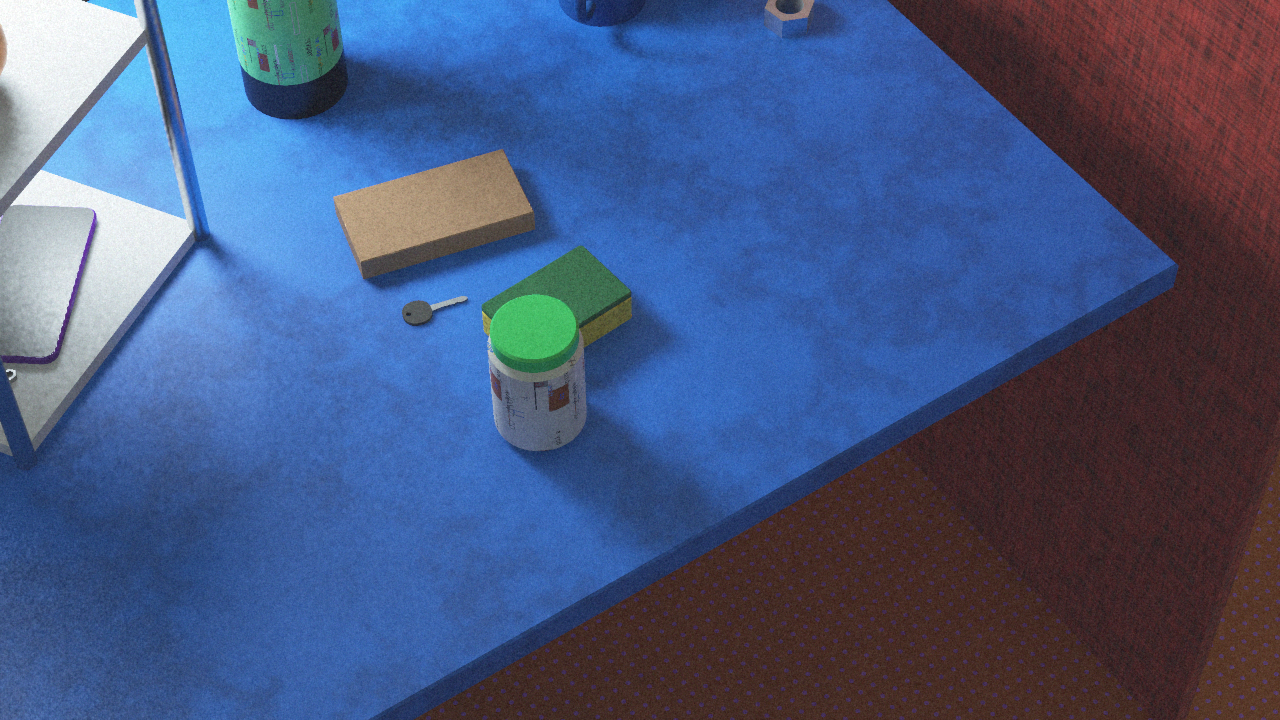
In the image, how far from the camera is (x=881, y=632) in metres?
2.69

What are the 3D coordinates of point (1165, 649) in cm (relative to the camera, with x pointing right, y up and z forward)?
(57.6, -31.7, 251.6)

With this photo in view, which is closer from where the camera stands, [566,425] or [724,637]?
[566,425]

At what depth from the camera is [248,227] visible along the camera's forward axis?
1.85 meters

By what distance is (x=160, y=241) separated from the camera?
1.83 m

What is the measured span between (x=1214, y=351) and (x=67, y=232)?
106.5cm

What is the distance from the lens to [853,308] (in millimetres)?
1795

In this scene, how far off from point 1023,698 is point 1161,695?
157 mm

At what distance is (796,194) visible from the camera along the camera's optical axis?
1872 mm

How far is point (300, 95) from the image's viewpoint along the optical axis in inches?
75.26

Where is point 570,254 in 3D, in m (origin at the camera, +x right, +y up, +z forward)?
(-0.054, 0.082, 1.790)

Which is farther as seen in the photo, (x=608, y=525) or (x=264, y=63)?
(x=264, y=63)

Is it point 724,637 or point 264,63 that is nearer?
point 264,63

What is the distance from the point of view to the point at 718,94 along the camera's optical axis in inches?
76.61

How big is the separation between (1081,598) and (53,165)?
51.39 inches

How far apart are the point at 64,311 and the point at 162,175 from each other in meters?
0.17

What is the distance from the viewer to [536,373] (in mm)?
1638
